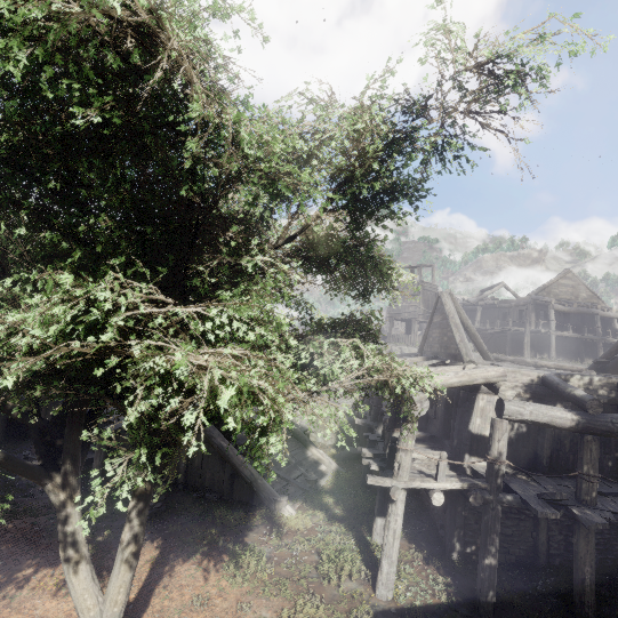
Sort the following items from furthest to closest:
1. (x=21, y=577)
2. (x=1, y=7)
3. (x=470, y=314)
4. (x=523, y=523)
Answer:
(x=470, y=314) → (x=523, y=523) → (x=21, y=577) → (x=1, y=7)

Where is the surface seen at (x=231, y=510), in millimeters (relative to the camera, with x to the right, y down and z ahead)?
(-2792, 7281, 13925)

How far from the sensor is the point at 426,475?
10415 mm

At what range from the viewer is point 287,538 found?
1217 cm

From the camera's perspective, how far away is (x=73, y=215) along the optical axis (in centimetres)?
493

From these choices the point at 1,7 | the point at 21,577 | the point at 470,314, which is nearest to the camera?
the point at 1,7

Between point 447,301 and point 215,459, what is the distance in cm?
1190

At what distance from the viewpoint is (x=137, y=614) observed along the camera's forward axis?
8.90 m

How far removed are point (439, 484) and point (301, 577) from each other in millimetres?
4370

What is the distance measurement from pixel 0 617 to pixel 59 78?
11.1 m

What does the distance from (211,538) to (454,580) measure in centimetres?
713

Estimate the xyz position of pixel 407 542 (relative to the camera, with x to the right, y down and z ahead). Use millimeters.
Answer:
(3215, 7491, 12160)

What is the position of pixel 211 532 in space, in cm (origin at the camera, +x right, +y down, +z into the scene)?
(-308, 714, 1232)

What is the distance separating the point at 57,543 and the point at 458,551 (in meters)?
11.9

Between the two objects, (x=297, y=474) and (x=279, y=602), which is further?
(x=297, y=474)

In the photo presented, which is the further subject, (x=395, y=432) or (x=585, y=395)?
(x=395, y=432)

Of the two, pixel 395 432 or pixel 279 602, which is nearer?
pixel 279 602

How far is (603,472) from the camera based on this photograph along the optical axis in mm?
11113

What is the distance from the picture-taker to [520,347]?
108 feet

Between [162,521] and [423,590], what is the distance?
8.52 m

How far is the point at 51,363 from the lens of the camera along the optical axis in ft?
16.5

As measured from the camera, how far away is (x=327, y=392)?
7.60m

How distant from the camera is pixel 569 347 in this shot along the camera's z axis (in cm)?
3209
